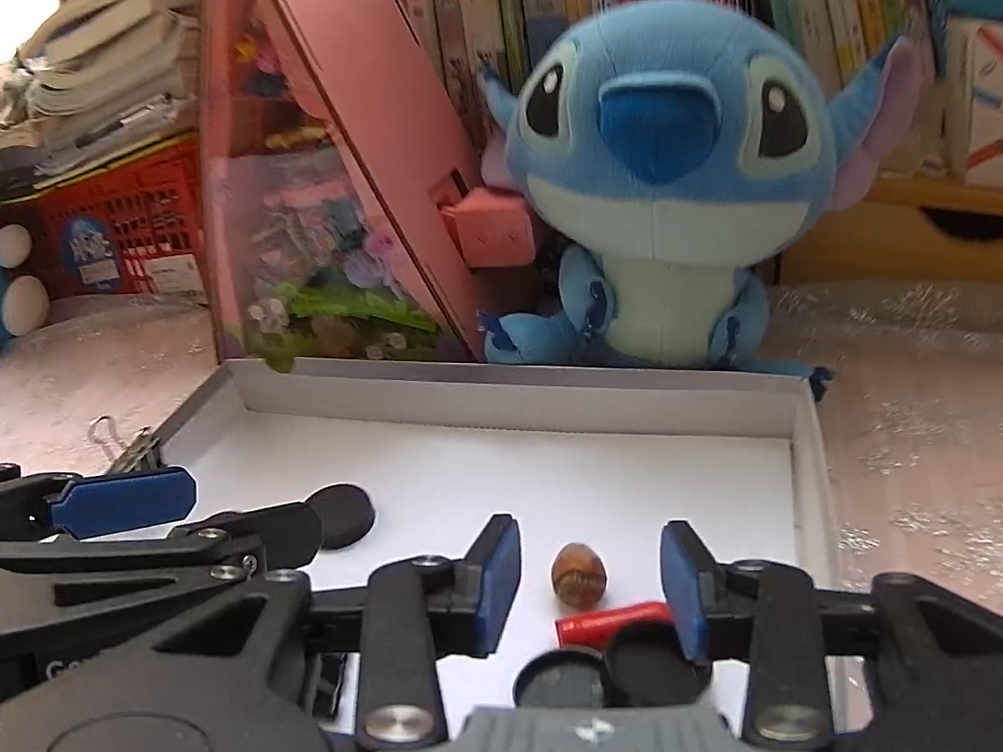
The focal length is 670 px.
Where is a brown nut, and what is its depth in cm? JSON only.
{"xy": [577, 572], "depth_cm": 21.8}
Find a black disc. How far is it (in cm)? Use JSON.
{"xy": [347, 516], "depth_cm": 25.9}
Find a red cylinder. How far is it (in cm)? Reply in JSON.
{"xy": [615, 618], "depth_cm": 20.5}
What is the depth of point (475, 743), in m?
0.053
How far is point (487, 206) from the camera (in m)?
0.324
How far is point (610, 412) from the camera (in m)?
0.295
